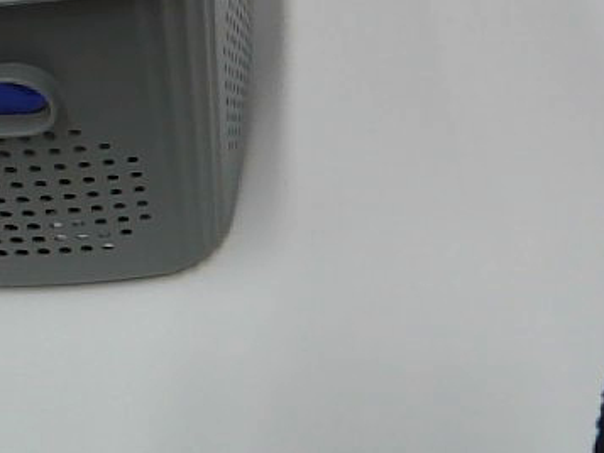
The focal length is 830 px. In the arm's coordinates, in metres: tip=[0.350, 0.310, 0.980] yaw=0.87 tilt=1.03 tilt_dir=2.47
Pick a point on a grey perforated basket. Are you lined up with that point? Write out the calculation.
Grey perforated basket: at (17, 159)
Where the gripper would land, going straight down: below the image
Gap right in the image ≈ -0.108 m
Gap up in the image ≈ 0.182 m
Image right, in the arm's axes = (cos(yaw), sin(yaw)) = (cos(0.87), sin(0.87)) = (0.645, 0.764)
Image up, in the arm's axes = (-sin(yaw), cos(yaw)) = (-0.764, 0.645)
Move = gap right * image right + gap up * image up = -0.108 * (0.645, 0.764) + 0.182 * (-0.764, 0.645) = (-0.209, 0.035) m
Goal = tip + move = (0.350, 0.310) + (-0.209, 0.035) = (0.141, 0.345) m
Length of the move = sqrt((-0.209)^2 + 0.035^2) = 0.212 m
Lined up (within 0.02 m)? 0.212 >= 0.02, so no
